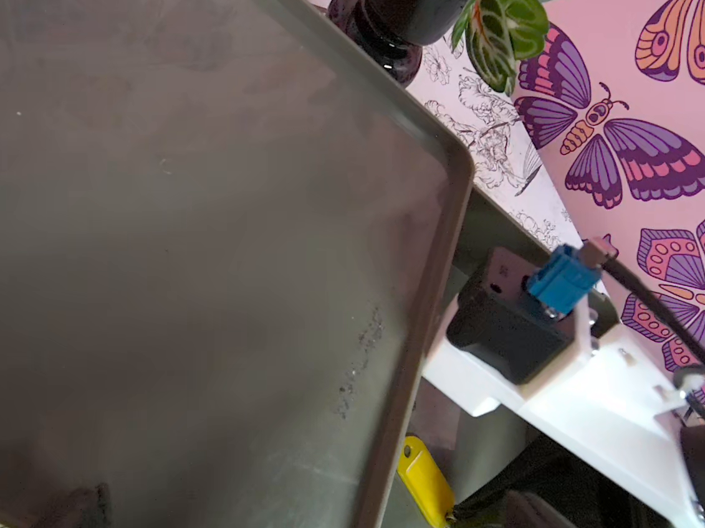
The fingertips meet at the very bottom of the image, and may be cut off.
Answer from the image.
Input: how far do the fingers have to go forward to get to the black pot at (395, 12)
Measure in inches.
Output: 13.3
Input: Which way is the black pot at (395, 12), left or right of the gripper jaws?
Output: right
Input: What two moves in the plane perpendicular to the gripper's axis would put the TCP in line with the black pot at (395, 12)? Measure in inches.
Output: 2.9 to the right, then 4.6 up
